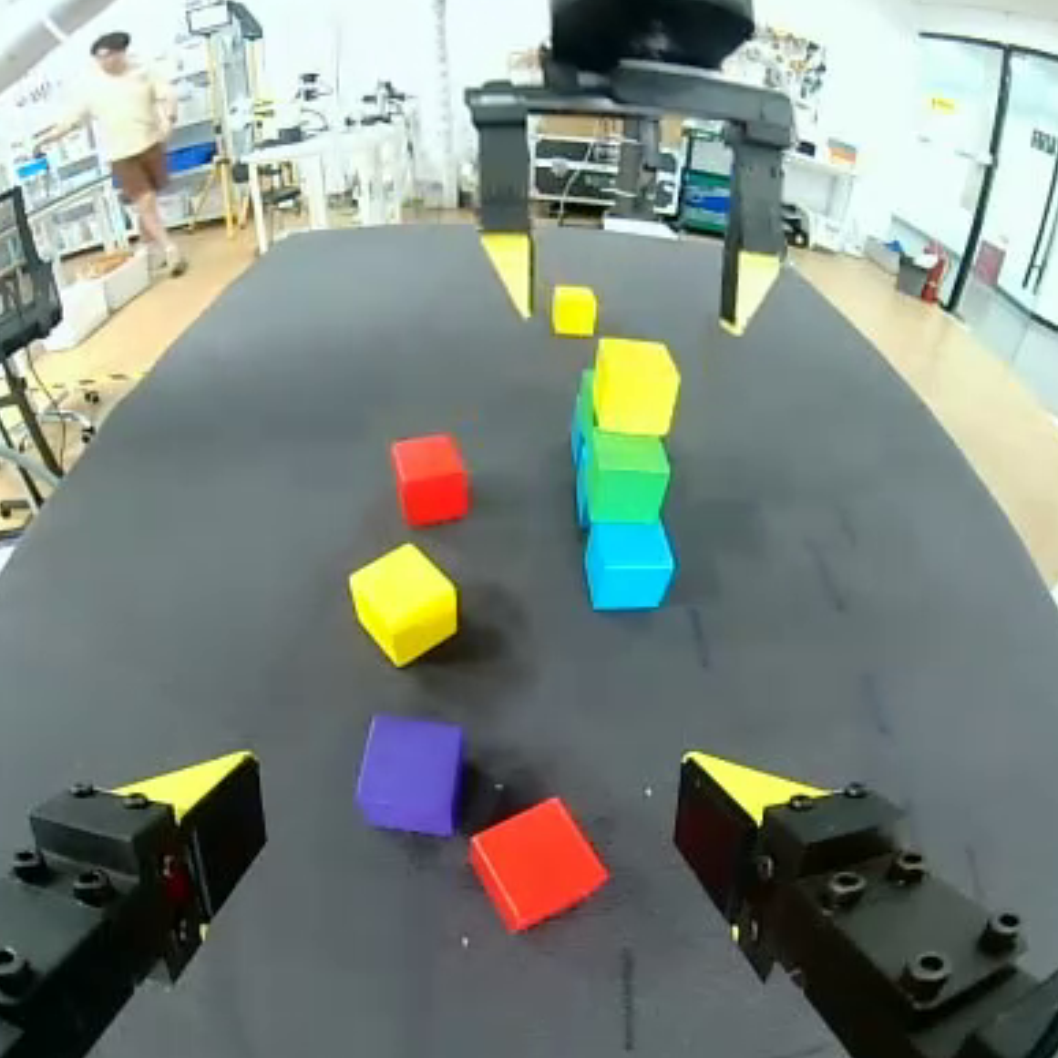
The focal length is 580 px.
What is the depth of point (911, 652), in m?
0.23
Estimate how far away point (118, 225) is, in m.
3.27
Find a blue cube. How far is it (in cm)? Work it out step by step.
Location: (627, 559)
Opposite edges: (630, 523), (630, 608)
Span in pixels = 608 - 523 = 85 px
Actual span ≈ 3.6 cm
Distance from the camera = focal length × actual span / span in pixels = 580 × 3.6 / 85 = 24.6 cm
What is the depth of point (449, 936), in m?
0.16
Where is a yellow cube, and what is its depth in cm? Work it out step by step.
Location: (403, 600)
Opposite edges: (378, 557), (432, 646)
Span in pixels = √((432 - 378)² + (646 - 557)²) = 104 px
Actual span ≈ 4.1 cm
Distance from the camera = focal length × actual span / span in pixels = 580 × 4.1 / 104 = 22.9 cm
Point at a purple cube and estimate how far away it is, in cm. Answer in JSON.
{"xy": [408, 777], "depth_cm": 16.7}
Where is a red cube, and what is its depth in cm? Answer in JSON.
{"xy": [537, 865], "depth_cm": 15.0}
